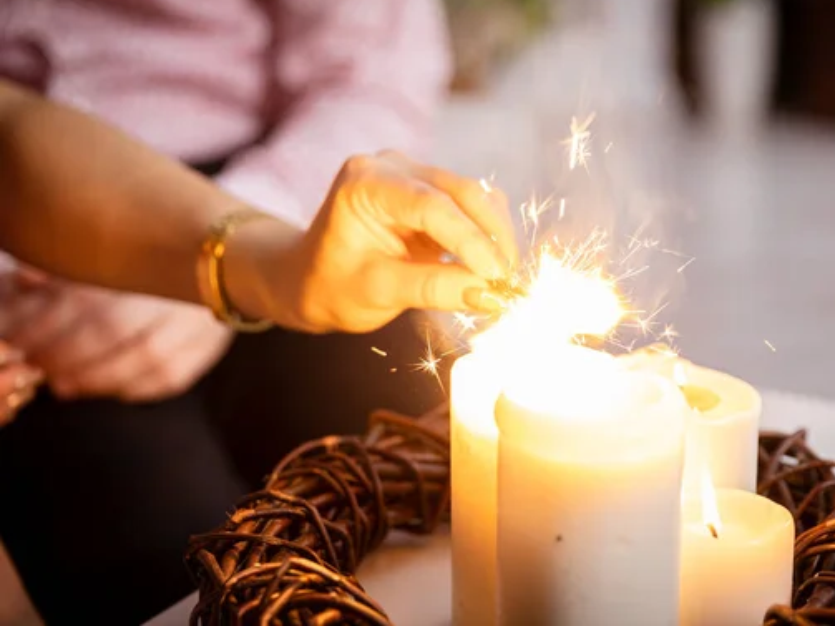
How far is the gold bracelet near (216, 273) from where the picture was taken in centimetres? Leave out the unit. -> 77.6
